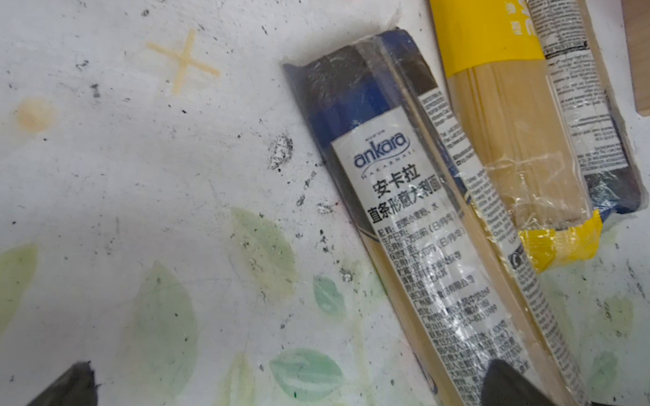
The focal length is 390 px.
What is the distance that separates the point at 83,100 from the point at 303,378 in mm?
143

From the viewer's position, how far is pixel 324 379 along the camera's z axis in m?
0.186

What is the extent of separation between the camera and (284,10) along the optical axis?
201 millimetres

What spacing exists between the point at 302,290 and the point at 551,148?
0.178 m

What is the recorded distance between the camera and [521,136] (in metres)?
0.245

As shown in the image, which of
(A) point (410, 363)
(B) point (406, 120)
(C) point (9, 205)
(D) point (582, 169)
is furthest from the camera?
(D) point (582, 169)

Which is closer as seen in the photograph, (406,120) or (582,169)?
(406,120)

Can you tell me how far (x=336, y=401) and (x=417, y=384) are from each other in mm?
49

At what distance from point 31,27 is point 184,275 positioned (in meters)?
0.109

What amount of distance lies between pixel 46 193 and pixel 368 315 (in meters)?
0.150

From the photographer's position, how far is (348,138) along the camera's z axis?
0.183 metres

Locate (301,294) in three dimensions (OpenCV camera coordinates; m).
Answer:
(-0.012, 0.038, 0.185)

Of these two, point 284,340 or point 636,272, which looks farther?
point 636,272

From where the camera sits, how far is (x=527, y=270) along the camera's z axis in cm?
20.9

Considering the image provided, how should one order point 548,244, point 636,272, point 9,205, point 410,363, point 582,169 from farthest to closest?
point 636,272, point 582,169, point 548,244, point 410,363, point 9,205

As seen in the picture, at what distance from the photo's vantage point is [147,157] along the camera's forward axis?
15.6 centimetres

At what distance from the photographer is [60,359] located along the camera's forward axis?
133mm

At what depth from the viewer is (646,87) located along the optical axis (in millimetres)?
398

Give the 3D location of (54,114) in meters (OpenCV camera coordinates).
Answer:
(-0.104, -0.032, 0.139)

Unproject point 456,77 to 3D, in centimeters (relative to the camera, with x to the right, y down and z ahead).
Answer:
(8.1, -7.5, 24.9)

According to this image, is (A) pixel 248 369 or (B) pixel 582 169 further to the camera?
(B) pixel 582 169

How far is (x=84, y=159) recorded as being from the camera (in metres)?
0.143

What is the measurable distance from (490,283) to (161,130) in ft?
0.532
